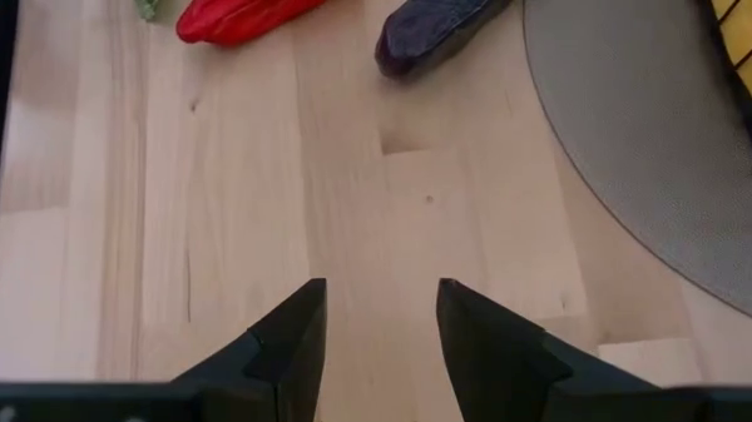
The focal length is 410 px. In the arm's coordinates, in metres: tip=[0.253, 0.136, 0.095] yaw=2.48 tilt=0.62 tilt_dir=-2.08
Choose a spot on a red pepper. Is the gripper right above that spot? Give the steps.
Red pepper: at (223, 23)
Spot straight below the gripper: (391, 314)
Error right in the picture ≈ -0.093 m
Error up in the picture ≈ 0.166 m
Picture right, in the arm's axes = (cos(yaw), sin(yaw)) = (cos(2.48), sin(2.48)) = (-0.789, 0.614)
Picture up, in the arm's axes = (-sin(yaw), cos(yaw)) = (-0.614, -0.789)
Move = error right × picture right + error up × picture up = -0.093 × (-0.789, 0.614) + 0.166 × (-0.614, -0.789) = (-0.029, -0.188) m
Goal = tip + move = (0.253, 0.136) + (-0.029, -0.188) = (0.224, -0.052) m
Distance to move = √((-0.029)² + (-0.188)²) = 0.190 m
Lined up (within 0.02 m)? 0.190 ≥ 0.02, so no
